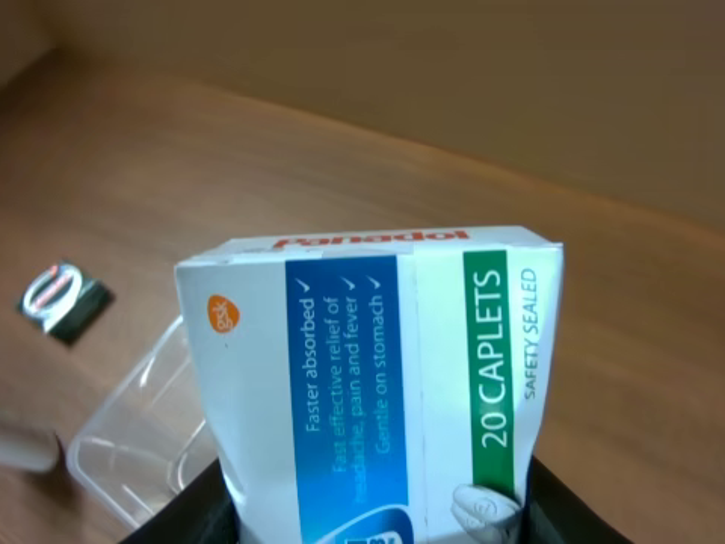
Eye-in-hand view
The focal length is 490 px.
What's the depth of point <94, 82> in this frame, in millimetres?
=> 718 mm from the camera.
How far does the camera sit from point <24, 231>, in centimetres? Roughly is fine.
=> Approximately 57 cm.
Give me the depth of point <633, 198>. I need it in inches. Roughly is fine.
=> Depth: 18 in.
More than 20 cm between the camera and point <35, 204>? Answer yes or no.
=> yes
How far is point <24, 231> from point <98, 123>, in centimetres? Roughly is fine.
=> Roughly 18 cm.
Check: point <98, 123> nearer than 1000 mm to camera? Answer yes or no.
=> yes
